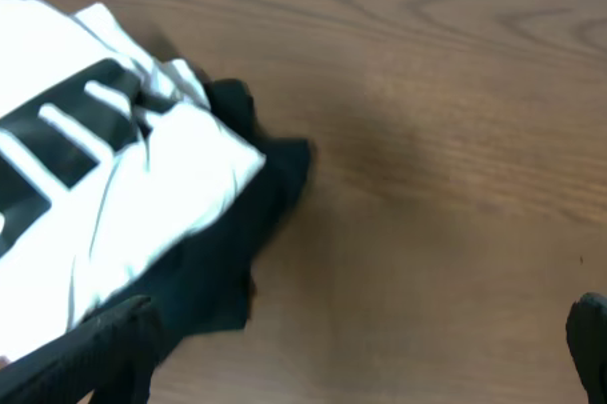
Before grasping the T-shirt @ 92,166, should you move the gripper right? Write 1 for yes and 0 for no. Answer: 0
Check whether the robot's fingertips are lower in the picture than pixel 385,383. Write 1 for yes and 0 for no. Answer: 0
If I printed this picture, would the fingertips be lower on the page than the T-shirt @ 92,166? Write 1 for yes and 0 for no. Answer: 1
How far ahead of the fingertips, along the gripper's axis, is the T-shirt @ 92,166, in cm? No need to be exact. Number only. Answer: 13
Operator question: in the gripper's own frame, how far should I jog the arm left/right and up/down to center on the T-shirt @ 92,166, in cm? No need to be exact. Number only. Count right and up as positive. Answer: [-15, -3]
